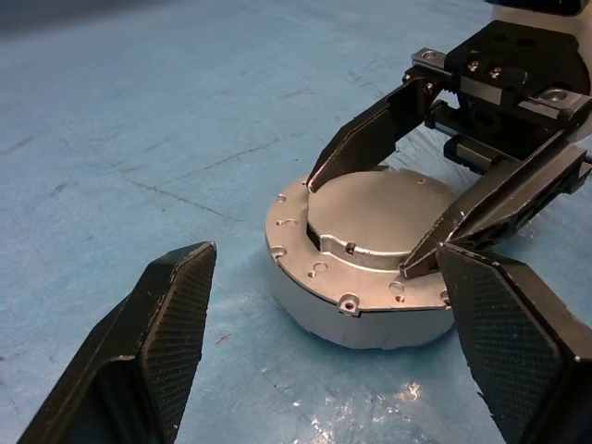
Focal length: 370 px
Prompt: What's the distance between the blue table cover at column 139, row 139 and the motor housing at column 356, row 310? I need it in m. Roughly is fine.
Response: 0.20 m

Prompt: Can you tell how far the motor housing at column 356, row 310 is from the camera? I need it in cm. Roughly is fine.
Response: 13 cm

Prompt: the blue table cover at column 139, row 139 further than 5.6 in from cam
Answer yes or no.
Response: Yes

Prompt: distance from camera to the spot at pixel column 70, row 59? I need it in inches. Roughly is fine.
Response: 13 in

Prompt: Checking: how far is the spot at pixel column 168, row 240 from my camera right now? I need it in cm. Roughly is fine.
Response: 19 cm

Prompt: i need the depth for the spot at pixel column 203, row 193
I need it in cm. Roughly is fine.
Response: 21 cm

